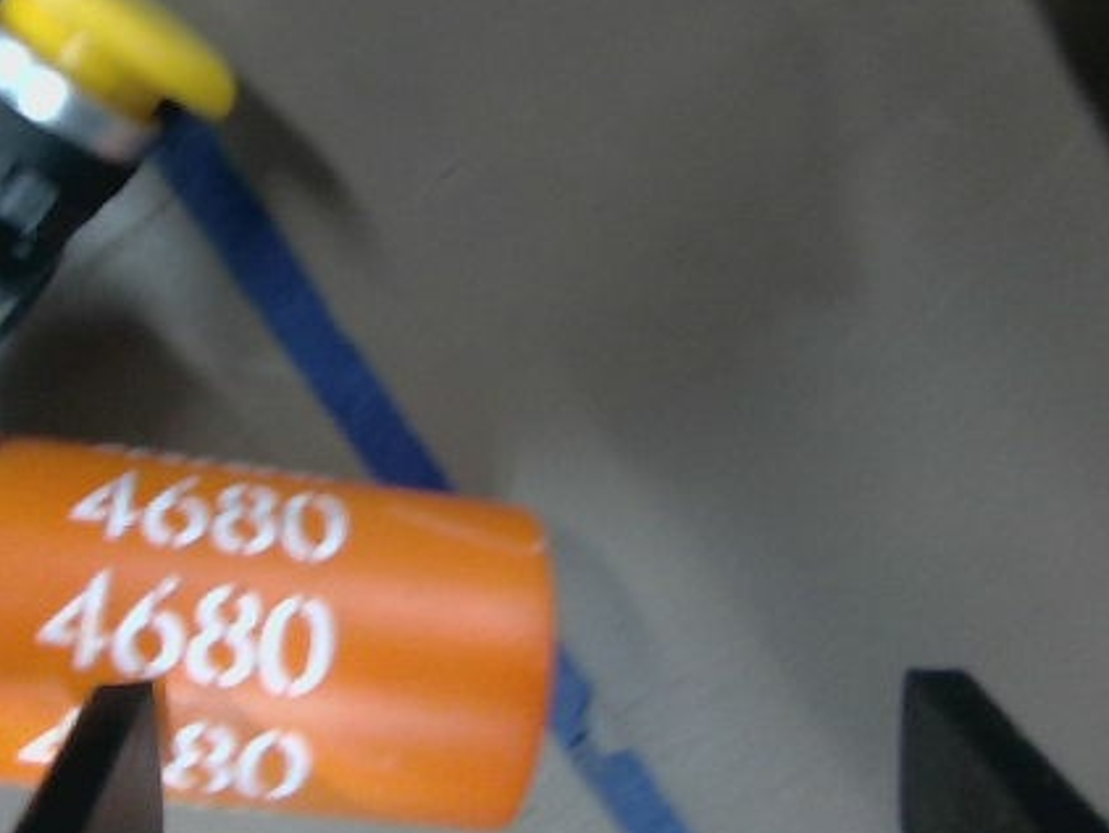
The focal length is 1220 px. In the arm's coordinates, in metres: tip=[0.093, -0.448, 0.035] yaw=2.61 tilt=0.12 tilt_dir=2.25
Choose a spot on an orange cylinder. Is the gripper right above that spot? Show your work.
Orange cylinder: at (345, 637)
Going straight down, the gripper lands at: (519, 704)
Gap right in the picture ≈ -0.022 m
Gap up in the picture ≈ 0.012 m
Picture right, in the arm's axes = (cos(yaw), sin(yaw)) = (cos(2.61), sin(2.61)) = (-0.862, 0.507)
Picture up, in the arm's axes = (-sin(yaw), cos(yaw)) = (-0.507, -0.862)
Move = gap right * picture right + gap up * picture up = -0.022 * (-0.862, 0.507) + 0.012 * (-0.507, -0.862) = (0.013, -0.021) m
Goal = tip + move = (0.093, -0.448) + (0.013, -0.021) = (0.106, -0.469) m
Length of the move = sqrt(0.013^2 + (-0.021)^2) = 0.025 m
Lined up (within 0.02 m)? 0.025 >= 0.02, so no
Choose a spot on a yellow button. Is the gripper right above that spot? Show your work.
Yellow button: at (69, 6)
Going straight down, the gripper lands at: (519, 704)
Gap right in the picture ≈ -0.052 m
Gap up in the picture ≈ 0.091 m
Picture right, in the arm's axes = (cos(yaw), sin(yaw)) = (cos(2.61), sin(2.61)) = (-0.862, 0.507)
Picture up, in the arm's axes = (-sin(yaw), cos(yaw)) = (-0.507, -0.862)
Move = gap right * picture right + gap up * picture up = -0.052 * (-0.862, 0.507) + 0.091 * (-0.507, -0.862) = (-0.001, -0.105) m
Goal = tip + move = (0.093, -0.448) + (-0.001, -0.105) = (0.092, -0.553) m
Length of the move = sqrt((-0.001)^2 + (-0.105)^2) = 0.105 m
Lined up (within 0.02 m)? 0.105 >= 0.02, so no
